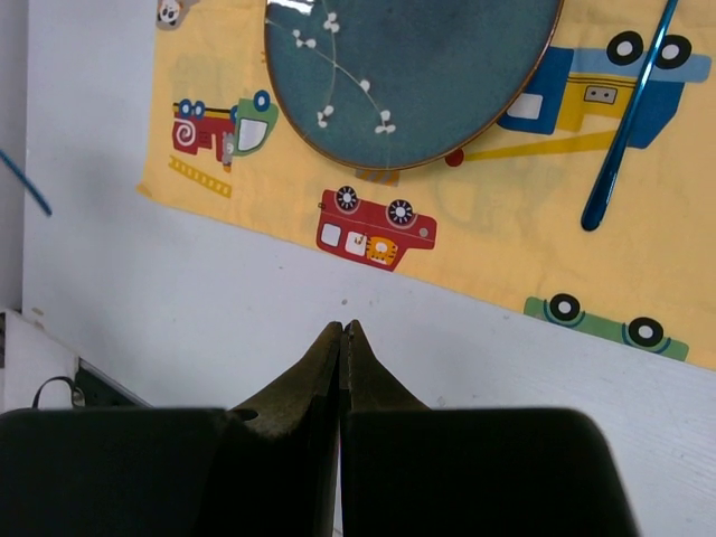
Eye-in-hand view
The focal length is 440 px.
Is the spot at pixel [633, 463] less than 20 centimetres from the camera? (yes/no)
no
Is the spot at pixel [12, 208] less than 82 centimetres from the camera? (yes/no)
yes
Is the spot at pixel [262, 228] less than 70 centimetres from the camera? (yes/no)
yes
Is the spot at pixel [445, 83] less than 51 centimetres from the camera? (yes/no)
yes
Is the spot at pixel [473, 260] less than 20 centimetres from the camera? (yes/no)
no
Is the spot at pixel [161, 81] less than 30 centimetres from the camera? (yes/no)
no
